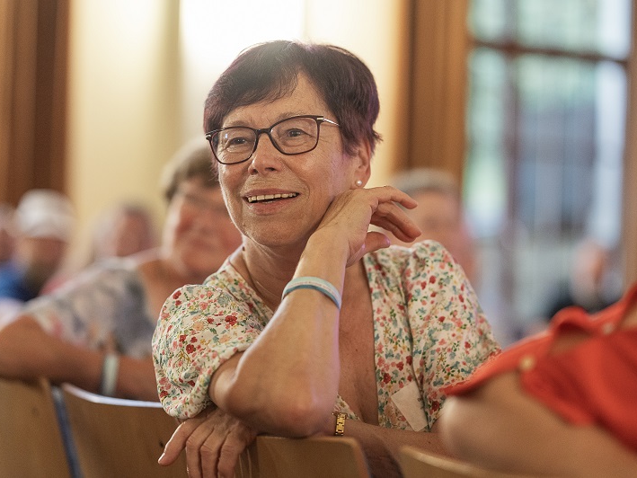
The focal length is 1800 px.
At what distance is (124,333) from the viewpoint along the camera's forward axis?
604 centimetres

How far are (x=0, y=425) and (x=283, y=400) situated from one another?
5.56 ft

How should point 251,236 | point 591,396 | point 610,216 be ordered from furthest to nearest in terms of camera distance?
point 610,216 → point 251,236 → point 591,396

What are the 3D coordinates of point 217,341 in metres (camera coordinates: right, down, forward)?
(-0.19, 0.19, 3.32)

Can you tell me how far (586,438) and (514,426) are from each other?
0.34 ft

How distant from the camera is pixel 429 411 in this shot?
3.83 metres

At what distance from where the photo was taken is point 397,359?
3898 mm

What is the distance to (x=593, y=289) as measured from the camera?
14.6 meters

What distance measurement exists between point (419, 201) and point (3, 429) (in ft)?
11.9

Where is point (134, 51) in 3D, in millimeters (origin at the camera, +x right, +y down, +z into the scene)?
(-1512, -1538, 14778)

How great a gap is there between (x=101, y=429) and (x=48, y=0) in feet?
36.3

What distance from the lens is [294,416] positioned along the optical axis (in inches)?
115

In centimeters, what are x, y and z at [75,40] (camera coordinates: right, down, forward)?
(-196, -160, 1453)

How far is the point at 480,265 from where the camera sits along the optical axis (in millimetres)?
16120

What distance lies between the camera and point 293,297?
3.21 m

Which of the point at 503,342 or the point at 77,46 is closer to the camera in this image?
the point at 503,342

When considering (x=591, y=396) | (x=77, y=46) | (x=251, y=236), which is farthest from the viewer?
(x=77, y=46)

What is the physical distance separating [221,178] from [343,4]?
11.3 meters

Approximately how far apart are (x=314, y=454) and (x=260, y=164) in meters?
1.18

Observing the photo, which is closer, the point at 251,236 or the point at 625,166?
the point at 251,236

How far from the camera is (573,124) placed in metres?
17.4

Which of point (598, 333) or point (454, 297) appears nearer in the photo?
point (598, 333)

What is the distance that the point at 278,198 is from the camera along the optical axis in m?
3.70
